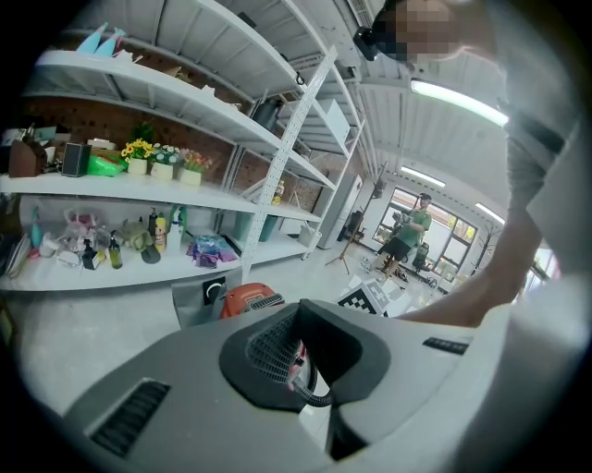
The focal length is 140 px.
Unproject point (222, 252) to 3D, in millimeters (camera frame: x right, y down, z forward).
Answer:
(-520, 112, 892)

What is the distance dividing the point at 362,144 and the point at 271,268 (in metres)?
3.360

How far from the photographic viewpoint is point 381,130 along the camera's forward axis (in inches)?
94.74

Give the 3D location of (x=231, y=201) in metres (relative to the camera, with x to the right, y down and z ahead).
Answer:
(-0.367, -0.191, 0.719)

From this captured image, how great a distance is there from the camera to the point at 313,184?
237.8 cm

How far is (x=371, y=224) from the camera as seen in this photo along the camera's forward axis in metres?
4.846

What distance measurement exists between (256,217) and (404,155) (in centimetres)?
377.6

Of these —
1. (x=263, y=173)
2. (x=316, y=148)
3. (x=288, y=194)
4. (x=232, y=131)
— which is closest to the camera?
(x=232, y=131)

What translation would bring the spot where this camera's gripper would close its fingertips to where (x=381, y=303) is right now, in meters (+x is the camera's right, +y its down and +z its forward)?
(0.139, 0.065, 0.102)

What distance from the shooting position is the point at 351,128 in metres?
2.359

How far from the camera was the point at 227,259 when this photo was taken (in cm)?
89.7

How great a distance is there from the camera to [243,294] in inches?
15.15

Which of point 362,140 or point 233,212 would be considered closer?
point 233,212

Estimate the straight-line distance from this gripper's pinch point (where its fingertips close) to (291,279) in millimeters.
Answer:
1311

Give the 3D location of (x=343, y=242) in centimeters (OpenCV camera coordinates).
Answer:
(140.6, 19.0, 420.7)

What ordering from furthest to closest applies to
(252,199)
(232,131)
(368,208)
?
1. (368,208)
2. (252,199)
3. (232,131)

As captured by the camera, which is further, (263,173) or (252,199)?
(263,173)

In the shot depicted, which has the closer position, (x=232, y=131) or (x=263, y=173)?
(x=232, y=131)

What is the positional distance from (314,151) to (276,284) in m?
1.807

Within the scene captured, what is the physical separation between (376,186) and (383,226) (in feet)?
12.273

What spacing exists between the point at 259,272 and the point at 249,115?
56.72 inches

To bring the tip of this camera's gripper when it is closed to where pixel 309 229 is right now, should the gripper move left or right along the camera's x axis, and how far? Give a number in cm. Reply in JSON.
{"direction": "right", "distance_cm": 14.0}

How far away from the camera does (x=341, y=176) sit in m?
1.590

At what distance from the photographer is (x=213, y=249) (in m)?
0.833

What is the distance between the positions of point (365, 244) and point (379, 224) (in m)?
0.896

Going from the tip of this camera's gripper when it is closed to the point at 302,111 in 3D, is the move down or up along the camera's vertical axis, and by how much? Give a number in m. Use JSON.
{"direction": "up", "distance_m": 0.859}

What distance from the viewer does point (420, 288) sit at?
2809 millimetres
